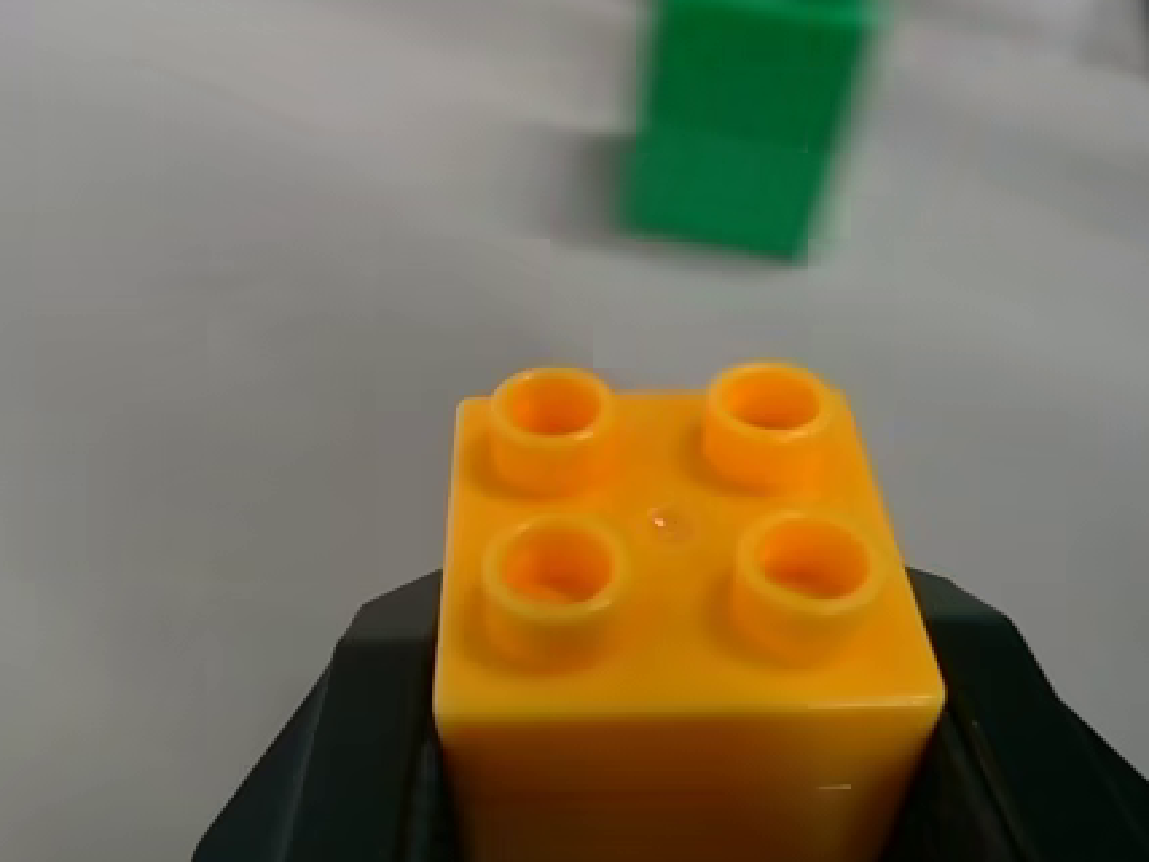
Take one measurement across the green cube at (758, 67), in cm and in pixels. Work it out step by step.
Real size ≈ 2.8 cm
Opposite edges: (646, 41), (858, 90)
Size in the image = √((858 − 646)² + (90 − 41)²) = 218 px
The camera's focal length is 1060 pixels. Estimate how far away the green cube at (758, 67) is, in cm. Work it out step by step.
Depth = focal length × real size / size in the image = 1060 × 2.8 / 218 = 13.6 cm
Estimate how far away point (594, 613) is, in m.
0.065
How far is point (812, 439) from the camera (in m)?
0.077
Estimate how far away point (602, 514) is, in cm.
7.7
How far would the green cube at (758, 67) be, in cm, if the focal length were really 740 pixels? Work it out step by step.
Depth = focal length × real size / size in the image = 740 × 2.8 / 218 = 9.5 cm
